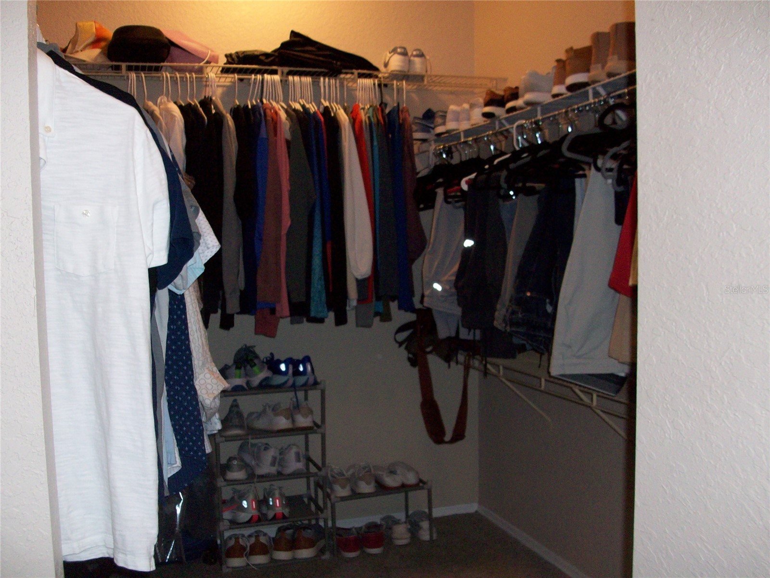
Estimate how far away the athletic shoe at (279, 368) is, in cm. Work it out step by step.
Opposite edges: (272, 352), (272, 387)
Real size across the view ≈ 14.8 cm
Size in the image = 387 - 352 = 35 px
Focal length ≈ 760 px
Distance = focal length * real size / size in the image = 760 * 14.8 / 35 = 321.4 cm
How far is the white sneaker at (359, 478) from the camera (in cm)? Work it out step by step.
Opposite edges: (361, 463), (361, 493)
Real size across the view ≈ 13.8 cm
Size in the image = 493 - 463 = 30 px
Distance = focal length * real size / size in the image = 760 * 13.8 / 30 = 349.6 cm
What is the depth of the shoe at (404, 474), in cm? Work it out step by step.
Opposite edges: (394, 461), (416, 484)
Real size across the view ≈ 14.9 cm
Size in the image = sqrt((416 - 394)^2 + (484 - 461)^2) = 32 px
Distance = focal length * real size / size in the image = 760 * 14.9 / 32 = 353.9 cm
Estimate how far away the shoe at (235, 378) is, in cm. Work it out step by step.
Opposite edges: (220, 373), (245, 373)
Real size across the view ≈ 10.6 cm
Size in the image = 245 - 220 = 25 px
Distance = focal length * real size / size in the image = 760 * 10.6 / 25 = 322.2 cm
